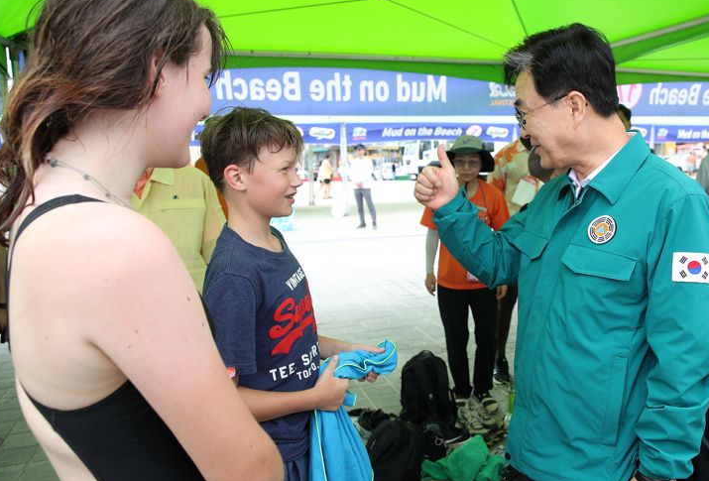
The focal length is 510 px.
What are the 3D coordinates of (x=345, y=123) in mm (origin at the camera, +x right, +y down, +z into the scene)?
(-221, -2983, 12927)

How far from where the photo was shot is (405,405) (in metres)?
3.24

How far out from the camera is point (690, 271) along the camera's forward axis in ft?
4.03

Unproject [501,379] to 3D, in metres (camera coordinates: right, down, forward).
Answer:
(1.21, 1.14, 4.12)

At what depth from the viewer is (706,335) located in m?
1.22

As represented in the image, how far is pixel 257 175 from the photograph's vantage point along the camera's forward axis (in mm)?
1590

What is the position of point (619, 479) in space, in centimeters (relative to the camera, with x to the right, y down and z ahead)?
(71, 64, 133)

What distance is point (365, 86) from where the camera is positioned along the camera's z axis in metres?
4.29

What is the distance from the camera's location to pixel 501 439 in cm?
319

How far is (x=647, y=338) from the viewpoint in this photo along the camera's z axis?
130 centimetres

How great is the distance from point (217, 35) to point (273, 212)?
76cm

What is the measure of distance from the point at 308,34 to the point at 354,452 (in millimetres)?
3373

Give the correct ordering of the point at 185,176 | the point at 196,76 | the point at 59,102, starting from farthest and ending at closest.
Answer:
1. the point at 185,176
2. the point at 196,76
3. the point at 59,102

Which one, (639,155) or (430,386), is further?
(430,386)

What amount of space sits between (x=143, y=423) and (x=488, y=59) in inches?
184

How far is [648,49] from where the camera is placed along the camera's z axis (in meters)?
3.92

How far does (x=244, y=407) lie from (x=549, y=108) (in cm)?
118

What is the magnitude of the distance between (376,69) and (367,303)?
298 cm

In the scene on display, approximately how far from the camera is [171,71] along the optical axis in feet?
2.62

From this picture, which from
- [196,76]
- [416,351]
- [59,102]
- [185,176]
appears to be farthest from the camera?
[416,351]

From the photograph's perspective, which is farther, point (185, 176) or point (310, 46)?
point (310, 46)

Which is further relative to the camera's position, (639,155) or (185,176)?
(185,176)

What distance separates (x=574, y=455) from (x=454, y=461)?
5.22ft
